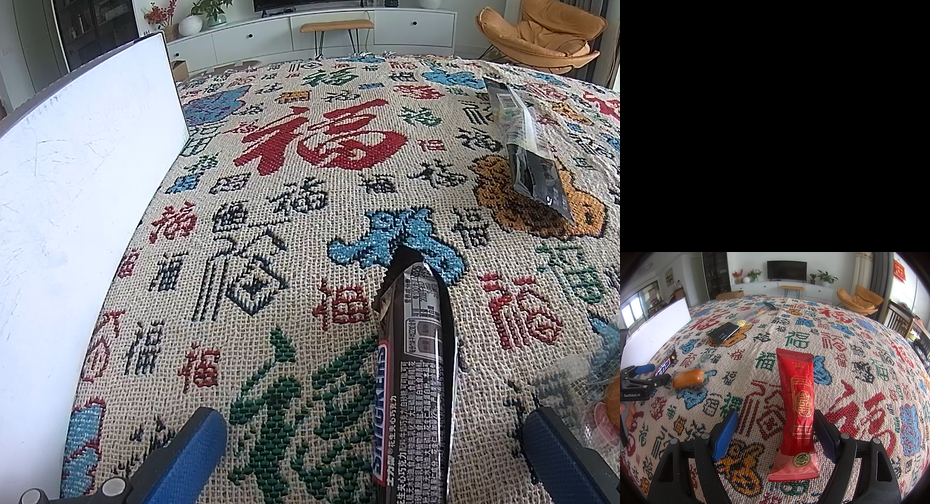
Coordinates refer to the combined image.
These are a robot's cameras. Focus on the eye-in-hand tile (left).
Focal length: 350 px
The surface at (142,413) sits 11.4 centimetres from the camera.
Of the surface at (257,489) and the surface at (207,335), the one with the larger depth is the surface at (207,335).
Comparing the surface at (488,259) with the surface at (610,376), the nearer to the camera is the surface at (610,376).
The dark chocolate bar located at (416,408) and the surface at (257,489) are 5.7 centimetres apart.
